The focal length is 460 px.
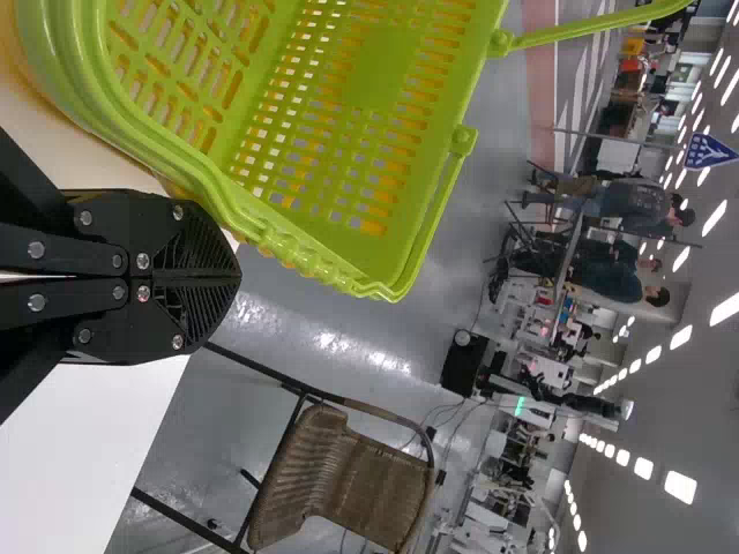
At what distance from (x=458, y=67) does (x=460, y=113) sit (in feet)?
0.13

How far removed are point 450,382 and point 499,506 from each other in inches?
187.89

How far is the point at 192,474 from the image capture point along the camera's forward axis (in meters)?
1.60

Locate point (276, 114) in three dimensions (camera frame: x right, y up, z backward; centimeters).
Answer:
(-8.4, 13.7, -38.8)

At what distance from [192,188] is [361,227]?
0.20 meters

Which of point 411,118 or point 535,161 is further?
point 535,161

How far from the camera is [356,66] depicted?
37.8cm

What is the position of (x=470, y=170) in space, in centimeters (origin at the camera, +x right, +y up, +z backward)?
(73.0, 79.5, -346.5)

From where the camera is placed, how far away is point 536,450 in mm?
7817

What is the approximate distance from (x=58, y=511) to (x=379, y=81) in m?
0.45

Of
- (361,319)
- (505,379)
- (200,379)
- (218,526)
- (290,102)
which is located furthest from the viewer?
(505,379)

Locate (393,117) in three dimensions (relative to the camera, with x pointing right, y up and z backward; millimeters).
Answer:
(15, 124, -358)

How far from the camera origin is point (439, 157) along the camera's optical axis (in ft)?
1.11

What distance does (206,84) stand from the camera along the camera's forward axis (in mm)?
362

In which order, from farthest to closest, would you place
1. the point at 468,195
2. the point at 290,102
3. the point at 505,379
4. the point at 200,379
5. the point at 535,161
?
the point at 535,161, the point at 505,379, the point at 468,195, the point at 200,379, the point at 290,102

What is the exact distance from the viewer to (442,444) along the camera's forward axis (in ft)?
17.07

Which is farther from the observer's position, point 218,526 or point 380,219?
point 218,526

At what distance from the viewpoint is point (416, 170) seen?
0.34 metres

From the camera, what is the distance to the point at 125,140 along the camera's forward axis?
0.13 m

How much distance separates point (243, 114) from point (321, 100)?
72 millimetres

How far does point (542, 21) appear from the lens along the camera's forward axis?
12.171 feet

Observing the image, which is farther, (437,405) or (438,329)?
(437,405)

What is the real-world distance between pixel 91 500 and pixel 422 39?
496 millimetres
